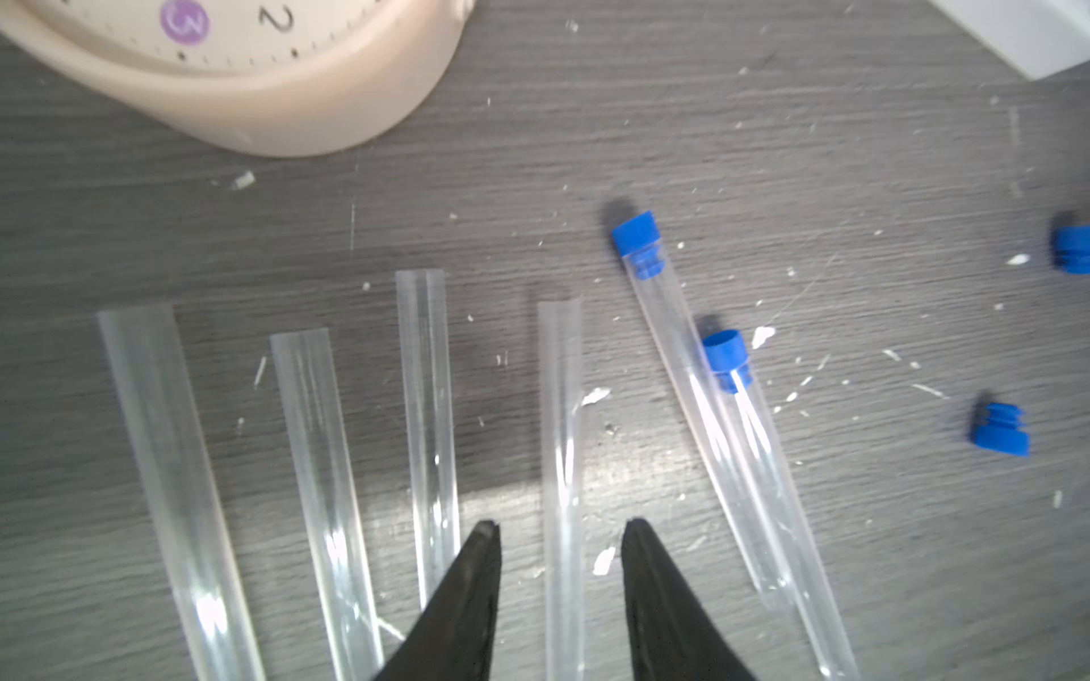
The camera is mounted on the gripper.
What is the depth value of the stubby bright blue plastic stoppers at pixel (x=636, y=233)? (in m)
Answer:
0.135
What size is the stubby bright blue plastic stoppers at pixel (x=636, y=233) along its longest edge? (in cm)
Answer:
2.1
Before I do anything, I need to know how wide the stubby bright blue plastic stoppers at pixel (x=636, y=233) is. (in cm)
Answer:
1.4
